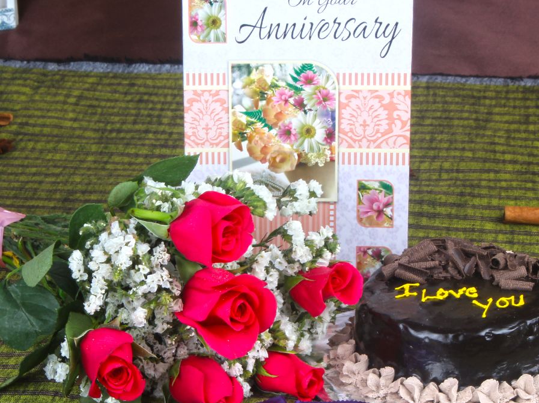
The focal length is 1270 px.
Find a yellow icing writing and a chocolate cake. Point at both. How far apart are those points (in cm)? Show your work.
Yellow icing writing: at (458, 295), depth ≈ 85.0 cm
Chocolate cake: at (462, 313), depth ≈ 83.2 cm
Offset across the image ≈ 1.1 cm
Depth offset = 85.0 - 83.2 = 1.8 cm
Straight-line distance = √(offset across the image² + depth offset²) = √(1.1² + 1.8²) = 2.1 cm
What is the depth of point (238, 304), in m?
0.77
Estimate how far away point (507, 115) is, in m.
1.17
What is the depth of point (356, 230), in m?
0.98
